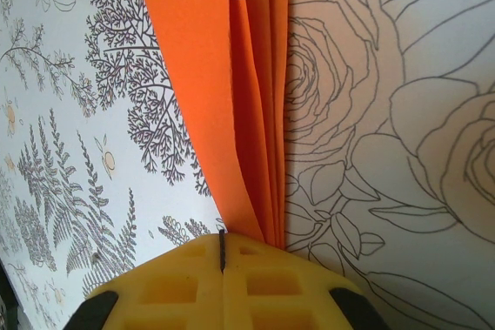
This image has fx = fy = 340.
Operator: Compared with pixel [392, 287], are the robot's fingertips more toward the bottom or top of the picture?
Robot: top
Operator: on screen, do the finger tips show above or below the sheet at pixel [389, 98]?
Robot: below
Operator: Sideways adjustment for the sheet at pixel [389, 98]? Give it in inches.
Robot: right: 1.1 in
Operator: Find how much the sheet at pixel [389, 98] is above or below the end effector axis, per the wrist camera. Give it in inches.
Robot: up: 2.0 in
